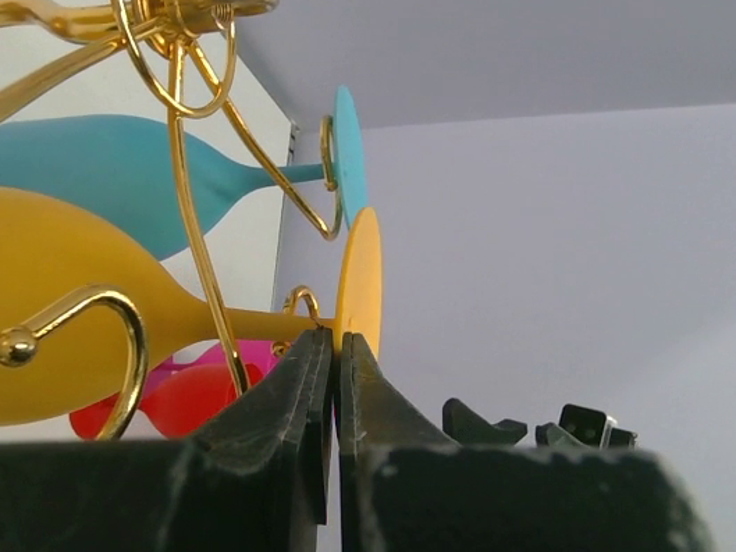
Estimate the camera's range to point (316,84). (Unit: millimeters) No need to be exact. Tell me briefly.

908 millimetres from the camera.

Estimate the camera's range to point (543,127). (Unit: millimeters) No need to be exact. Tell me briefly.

940 millimetres from the camera.

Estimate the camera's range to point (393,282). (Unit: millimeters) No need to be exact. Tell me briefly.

950 millimetres from the camera.

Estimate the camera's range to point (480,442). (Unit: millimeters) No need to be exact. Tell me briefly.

407 millimetres from the camera.

